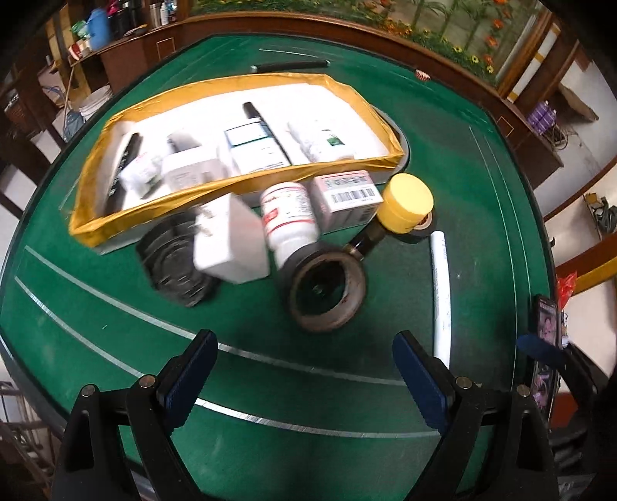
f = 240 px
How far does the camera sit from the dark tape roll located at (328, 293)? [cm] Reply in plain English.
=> Seen from the camera, the dark tape roll located at (328, 293) lies at a depth of 16.0 cm.
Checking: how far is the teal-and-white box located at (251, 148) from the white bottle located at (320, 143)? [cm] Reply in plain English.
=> The teal-and-white box located at (251, 148) and the white bottle located at (320, 143) are 5.6 cm apart.
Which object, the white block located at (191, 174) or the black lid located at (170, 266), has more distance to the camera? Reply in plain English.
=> Of the white block located at (191, 174) and the black lid located at (170, 266), the camera is farther from the white block.
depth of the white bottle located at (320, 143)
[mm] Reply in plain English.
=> The white bottle located at (320, 143) sits 173 mm from the camera.
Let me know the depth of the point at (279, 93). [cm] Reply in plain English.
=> The z-distance from the camera to the point at (279, 93) is 24.0 cm.
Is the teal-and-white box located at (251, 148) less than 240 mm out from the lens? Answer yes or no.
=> Yes.
